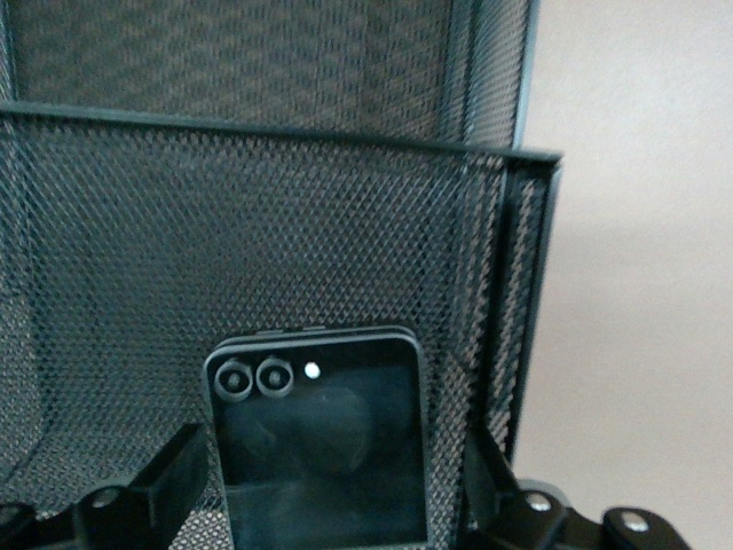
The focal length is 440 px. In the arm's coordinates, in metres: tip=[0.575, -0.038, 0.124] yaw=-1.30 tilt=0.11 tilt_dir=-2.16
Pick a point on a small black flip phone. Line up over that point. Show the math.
Small black flip phone: at (321, 453)
Where the gripper would land: (340, 438)
Gap right in the picture ≈ -0.006 m
Gap up in the picture ≈ 0.000 m
Picture right, in the arm's axes = (cos(yaw), sin(yaw)) = (cos(-1.30), sin(-1.30)) = (0.267, -0.964)
Picture up, in the arm's axes = (-sin(yaw), cos(yaw)) = (0.964, 0.267)
Move = gap right × picture right + gap up × picture up = -0.006 × (0.267, -0.964) + 0.000 × (0.964, 0.267) = (-0.002, 0.006) m
New position = tip + move = (0.575, -0.038) + (-0.002, 0.006) = (0.573, -0.032) m
Distance to move = √((-0.002)² + 0.006²) = 0.006 m
Already lined up (within 0.02 m)? 0.006 < 0.02, so yes
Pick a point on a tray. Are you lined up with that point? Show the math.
Tray: at (286, 228)
Where the gripper would land: (340, 438)
Gap right in the picture ≈ -0.027 m
Gap up in the picture ≈ 0.068 m
Picture right, in the arm's axes = (cos(yaw), sin(yaw)) = (cos(-1.30), sin(-1.30)) = (0.267, -0.964)
Picture up, in the arm's axes = (-sin(yaw), cos(yaw)) = (0.964, 0.267)
Move = gap right × picture right + gap up × picture up = -0.027 × (0.267, -0.964) + 0.068 × (0.964, 0.267) = (0.058, 0.044) m
New position = tip + move = (0.575, -0.038) + (0.058, 0.044) = (0.633, 0.006) m
Distance to move = √(0.058² + 0.044²) = 0.073 m
Lined up (within 0.02 m)? 0.073 ≥ 0.02, so no
